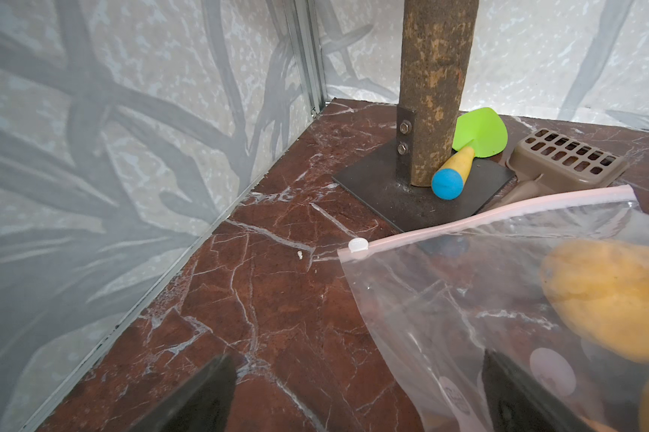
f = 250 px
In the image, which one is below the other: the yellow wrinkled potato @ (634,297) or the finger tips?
The finger tips appear below the yellow wrinkled potato @ (634,297) in the image.
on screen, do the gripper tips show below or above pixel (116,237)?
The gripper tips appear below pixel (116,237) in the camera image.
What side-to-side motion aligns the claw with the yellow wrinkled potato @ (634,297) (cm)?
Probably 14.1 cm to the right.
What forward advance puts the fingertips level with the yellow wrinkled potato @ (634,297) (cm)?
Around 3.7 cm to go.
